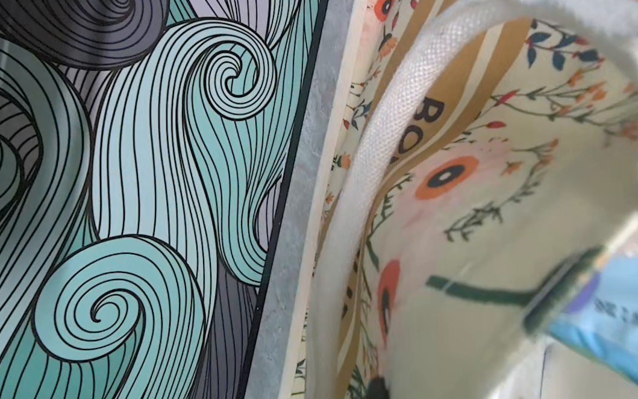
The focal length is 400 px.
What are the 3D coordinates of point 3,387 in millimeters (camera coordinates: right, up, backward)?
(-306, -171, -485)

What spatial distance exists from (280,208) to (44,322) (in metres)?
0.28

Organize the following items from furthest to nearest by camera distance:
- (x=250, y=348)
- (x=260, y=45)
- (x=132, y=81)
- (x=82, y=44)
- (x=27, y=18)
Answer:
(x=250, y=348)
(x=260, y=45)
(x=132, y=81)
(x=82, y=44)
(x=27, y=18)

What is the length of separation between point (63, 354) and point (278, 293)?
0.23 meters

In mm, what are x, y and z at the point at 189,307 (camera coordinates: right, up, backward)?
(-162, -129, -586)

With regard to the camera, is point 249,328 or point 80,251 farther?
point 249,328

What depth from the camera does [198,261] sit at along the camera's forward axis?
575 mm

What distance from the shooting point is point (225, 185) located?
0.57m

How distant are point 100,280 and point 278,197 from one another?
8.95 inches

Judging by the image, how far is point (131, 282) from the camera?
533 mm

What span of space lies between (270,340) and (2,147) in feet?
1.18

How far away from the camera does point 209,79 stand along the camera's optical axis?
0.52 m

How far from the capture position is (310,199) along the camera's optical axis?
0.55 m

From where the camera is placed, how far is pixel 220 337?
0.63 meters

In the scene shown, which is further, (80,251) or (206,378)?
(206,378)

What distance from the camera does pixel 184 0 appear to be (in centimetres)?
47.4

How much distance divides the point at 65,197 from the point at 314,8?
36.5 centimetres

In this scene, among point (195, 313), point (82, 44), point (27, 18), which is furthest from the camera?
point (195, 313)

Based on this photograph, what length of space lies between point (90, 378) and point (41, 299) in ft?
0.37

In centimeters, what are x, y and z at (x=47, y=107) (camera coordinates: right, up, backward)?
(-25.4, 8.6, -43.5)

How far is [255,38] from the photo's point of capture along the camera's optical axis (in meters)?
0.53

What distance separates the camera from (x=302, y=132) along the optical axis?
560 millimetres

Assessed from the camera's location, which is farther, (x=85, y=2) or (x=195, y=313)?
(x=195, y=313)
